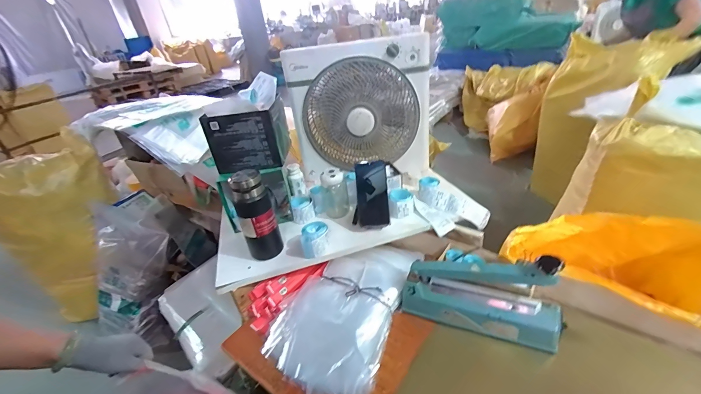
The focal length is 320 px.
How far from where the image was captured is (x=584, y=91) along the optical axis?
1454 mm

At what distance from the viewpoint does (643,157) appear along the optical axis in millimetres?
855

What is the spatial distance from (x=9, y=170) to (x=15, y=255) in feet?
1.090

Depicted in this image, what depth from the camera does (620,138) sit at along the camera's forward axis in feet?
2.875

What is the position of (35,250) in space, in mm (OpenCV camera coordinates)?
(-1239, 209, 1246)

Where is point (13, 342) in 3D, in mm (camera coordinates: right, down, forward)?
(-499, 216, 469)

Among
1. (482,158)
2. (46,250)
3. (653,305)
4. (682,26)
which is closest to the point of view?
(653,305)

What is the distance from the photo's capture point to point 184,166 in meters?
1.360

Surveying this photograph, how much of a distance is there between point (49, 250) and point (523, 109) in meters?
2.630

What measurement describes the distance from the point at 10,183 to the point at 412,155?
138.5cm

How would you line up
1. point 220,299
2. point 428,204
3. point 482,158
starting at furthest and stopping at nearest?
point 482,158
point 220,299
point 428,204

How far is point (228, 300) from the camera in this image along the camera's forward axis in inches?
43.53

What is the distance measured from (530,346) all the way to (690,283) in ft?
1.517

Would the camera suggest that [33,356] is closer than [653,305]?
Yes

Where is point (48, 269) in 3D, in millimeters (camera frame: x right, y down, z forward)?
(-1226, 294, 1284)

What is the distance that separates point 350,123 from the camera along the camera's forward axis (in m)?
0.887

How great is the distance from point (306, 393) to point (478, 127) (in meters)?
2.614

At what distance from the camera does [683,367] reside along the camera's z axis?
53.1 cm

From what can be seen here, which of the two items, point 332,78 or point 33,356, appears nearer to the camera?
point 33,356

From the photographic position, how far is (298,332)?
2.215 ft

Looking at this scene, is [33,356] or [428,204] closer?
[33,356]

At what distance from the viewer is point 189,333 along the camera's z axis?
100.7 cm

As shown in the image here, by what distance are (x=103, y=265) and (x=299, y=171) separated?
3.327 feet
